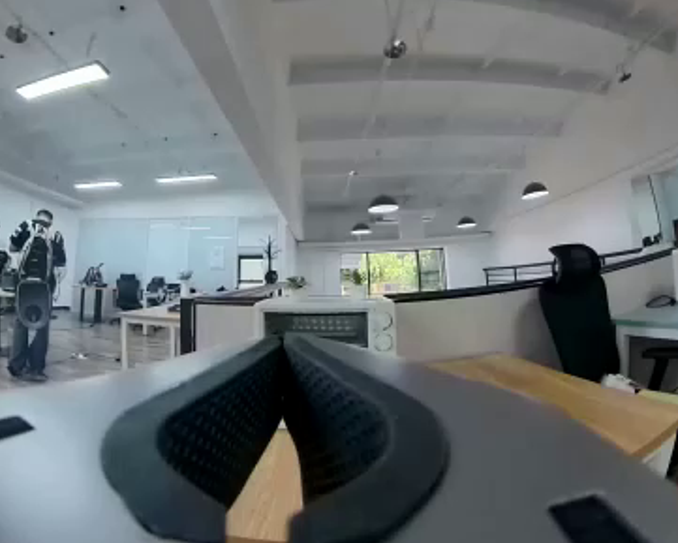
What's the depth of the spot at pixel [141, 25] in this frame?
I'd estimate 66.0 in.
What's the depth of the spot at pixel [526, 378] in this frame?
I'd estimate 32.2 in.
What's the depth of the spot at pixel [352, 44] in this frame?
I'd estimate 99.8 in.
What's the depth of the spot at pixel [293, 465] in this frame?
I'd estimate 19.2 in.
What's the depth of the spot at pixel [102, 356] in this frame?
I'd estimate 105.8 in.
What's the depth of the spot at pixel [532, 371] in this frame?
I'd estimate 34.3 in.
